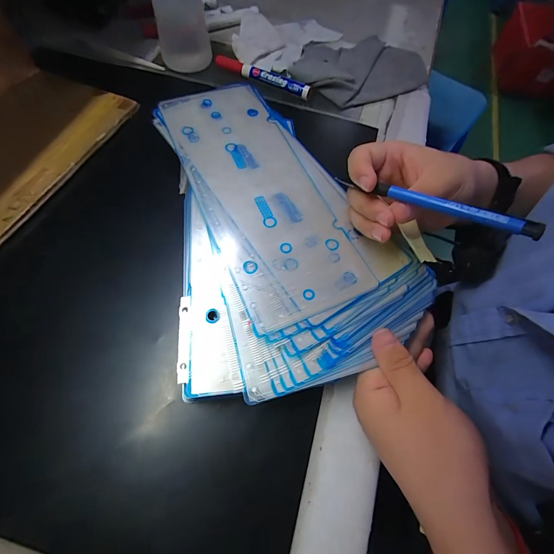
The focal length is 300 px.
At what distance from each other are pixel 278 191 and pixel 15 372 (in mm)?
545

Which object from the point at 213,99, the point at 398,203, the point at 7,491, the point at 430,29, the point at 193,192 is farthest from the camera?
the point at 430,29

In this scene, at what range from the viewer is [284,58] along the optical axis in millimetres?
435

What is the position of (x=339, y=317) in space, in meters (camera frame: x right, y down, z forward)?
(0.048, 0.031, 0.224)

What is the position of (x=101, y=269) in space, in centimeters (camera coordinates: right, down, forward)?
(-32.3, -1.4, 54.2)

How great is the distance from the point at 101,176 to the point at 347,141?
14.43 inches

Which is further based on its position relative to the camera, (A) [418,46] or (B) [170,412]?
(B) [170,412]

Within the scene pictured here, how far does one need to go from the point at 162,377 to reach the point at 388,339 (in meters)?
0.543

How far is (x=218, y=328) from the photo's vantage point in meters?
0.225

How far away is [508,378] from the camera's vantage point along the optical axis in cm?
22.7

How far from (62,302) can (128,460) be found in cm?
31.2

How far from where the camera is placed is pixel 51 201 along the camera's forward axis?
30.6 centimetres

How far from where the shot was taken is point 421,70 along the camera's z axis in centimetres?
43.4

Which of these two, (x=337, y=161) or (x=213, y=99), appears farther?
(x=337, y=161)

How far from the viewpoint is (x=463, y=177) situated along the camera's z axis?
231 mm

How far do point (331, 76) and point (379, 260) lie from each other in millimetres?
305

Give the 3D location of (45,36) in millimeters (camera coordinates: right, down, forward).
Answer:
(-312, -323, 398)

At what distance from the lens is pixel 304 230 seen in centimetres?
26.0

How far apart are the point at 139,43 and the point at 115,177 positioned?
8.07 inches

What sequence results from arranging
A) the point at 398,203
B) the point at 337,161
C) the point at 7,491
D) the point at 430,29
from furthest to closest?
the point at 430,29, the point at 7,491, the point at 337,161, the point at 398,203

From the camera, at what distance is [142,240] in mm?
551

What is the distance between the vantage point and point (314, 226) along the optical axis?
26.3 cm
